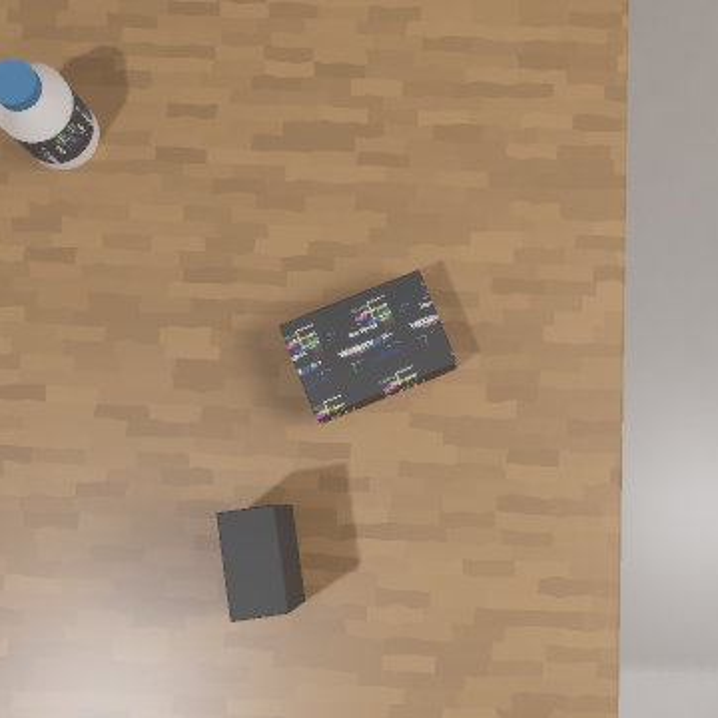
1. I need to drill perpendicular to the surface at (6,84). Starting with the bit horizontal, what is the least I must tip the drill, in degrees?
roughly 90 deg
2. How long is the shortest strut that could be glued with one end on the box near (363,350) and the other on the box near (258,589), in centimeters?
roughly 5.8 cm
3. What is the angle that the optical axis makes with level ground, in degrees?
roughly 82 deg
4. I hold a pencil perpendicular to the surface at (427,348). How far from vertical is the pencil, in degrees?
roughly 0 deg
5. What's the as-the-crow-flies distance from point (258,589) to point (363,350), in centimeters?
roughly 17.3 cm
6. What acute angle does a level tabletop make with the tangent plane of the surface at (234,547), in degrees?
roughly 0 deg
